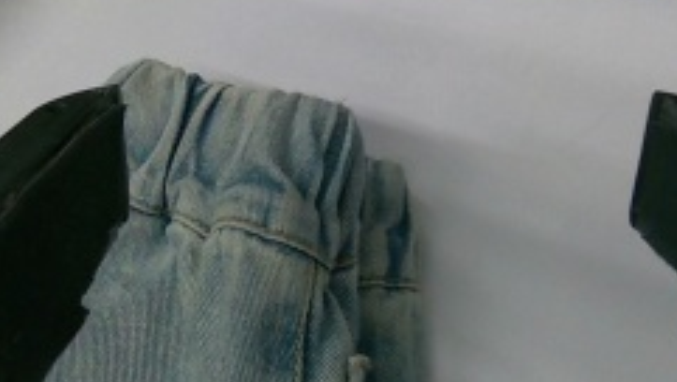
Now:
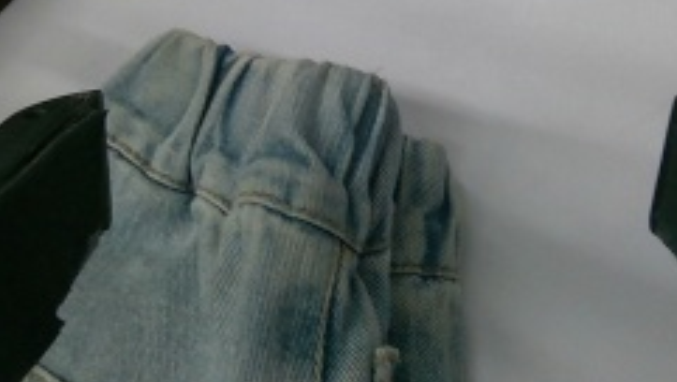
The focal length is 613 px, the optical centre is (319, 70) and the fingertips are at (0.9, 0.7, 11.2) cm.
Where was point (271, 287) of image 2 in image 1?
[253, 306]
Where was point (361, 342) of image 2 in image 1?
[336, 352]
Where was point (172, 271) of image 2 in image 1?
[152, 293]
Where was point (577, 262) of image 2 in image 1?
[526, 267]
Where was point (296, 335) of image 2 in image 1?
[277, 349]
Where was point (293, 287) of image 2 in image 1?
[273, 305]
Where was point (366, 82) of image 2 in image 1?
[333, 111]
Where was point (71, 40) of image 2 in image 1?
[27, 64]
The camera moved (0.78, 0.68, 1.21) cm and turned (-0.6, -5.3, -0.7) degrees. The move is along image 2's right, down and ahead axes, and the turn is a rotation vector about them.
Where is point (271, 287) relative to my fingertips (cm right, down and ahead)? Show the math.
In image 1: (253, 306)
Lens distortion: small
With the camera's turn undone = (253, 306) rotated by (0.6, 5.3, 0.7) degrees = (307, 297)
Parallax in x = 307 - 271 = 36 px
Pixels from centre = 307 - 319 = -12 px
Depth = (focal length * move right - pixels from centre * move ahead) / parallax = (613 * 0.78 - (-12) * 1.21) / 36 = (478.14 - (-14.52)) / 36 = 492.66 / 36 = 13.7 cm
Right of the camera = (x - centre x) * depth / focal length = (271 - 319) * 13.7 / 613 = -1.1 cm
Down from the camera = (y - centre y) * depth / focal length = (287 - 70) * 13.7 / 613 = 4.8 cm
From the fingertips = (right, down, depth) - fingertips = (-1.1, 4.8, 13.7) - (0.9, 0.7, 11.2) = (-2.0, 4.1, 2.5) cm
Between the fingers? no
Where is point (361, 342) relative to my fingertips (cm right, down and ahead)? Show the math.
In image 1: (336, 352)
Lens distortion: small
With the camera's turn undone = (336, 352) rotated by (0.6, 5.3, 0.7) degrees = (389, 347)
Parallax in x = 389 - 361 = 28 px
Pixels from centre = 389 - 319 = 70 px
Depth = (focal length * move right - pixels from centre * move ahead) / parallax = (613 * 0.78 - 70 * 1.21) / 28 = (478.14 - 84.7) / 28 = 393.44 / 28 = 14.1 cm
Right of the camera = (x - centre x) * depth / focal length = (361 - 319) * 14.1 / 613 = 1.0 cm
Down from the camera = (y - centre y) * depth / focal length = (342 - 70) * 14.1 / 613 = 6.3 cm
From the fingertips = (right, down, depth) - fingertips = (1.0, 6.3, 14.1) - (0.9, 0.7, 11.2) = (0.1, 5.6, 2.9) cm
Between the fingers? no
